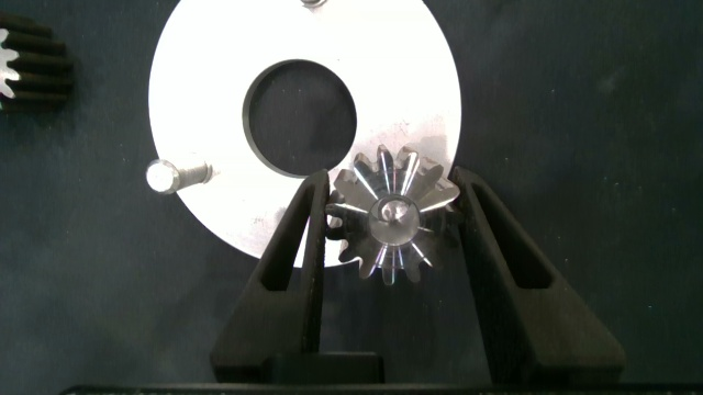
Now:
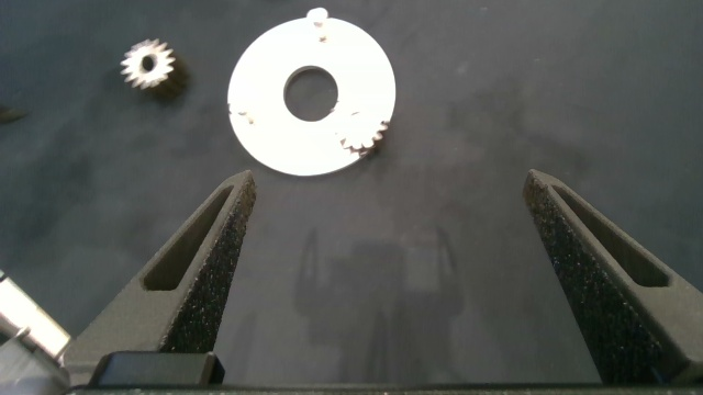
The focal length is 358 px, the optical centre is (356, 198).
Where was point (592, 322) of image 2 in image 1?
on the gripper
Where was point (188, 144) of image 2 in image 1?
[99, 194]
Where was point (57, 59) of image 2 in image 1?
out of view
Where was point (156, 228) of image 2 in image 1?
[81, 314]
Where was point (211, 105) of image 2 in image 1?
[123, 128]
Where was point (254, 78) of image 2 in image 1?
[189, 86]
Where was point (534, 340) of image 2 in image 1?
out of view
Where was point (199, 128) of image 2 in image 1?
[111, 169]
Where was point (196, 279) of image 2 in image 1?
on the gripper
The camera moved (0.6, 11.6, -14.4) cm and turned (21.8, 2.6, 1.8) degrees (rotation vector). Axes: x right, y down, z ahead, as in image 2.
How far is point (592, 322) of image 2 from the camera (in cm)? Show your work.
In image 1: it moves with the camera, so can't triangulate
Depth by eye ~ 8.8 cm
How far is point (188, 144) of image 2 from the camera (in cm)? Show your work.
In image 1: (99, 194)
Lens distortion: small
With the camera's turn undone = (99, 194) rotated by (-21.8, -2.6, -1.8) degrees = (54, 349)
Parallax in y = 349 - 144 = 205 px
Pixels from centre = 349 - 198 = 151 px
Depth = (focal length * move down - pixels from centre * move ahead) / parallax = (358 * 11.6 - 151 * (-14.4)) / 205 = (4152.8 - (-2174.4)) / 205 = 6327.2 / 205 = 30.9 cm
